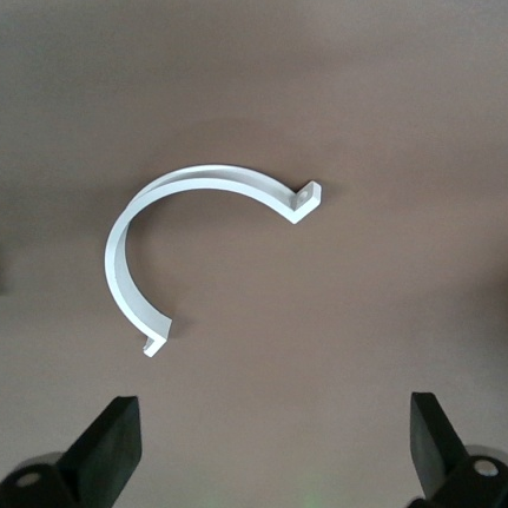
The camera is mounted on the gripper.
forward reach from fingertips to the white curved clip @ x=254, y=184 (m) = 0.147
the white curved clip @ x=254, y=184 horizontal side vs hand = left
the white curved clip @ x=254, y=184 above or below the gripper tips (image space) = above
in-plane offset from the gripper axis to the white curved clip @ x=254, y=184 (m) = 0.025 left; 0.080 up
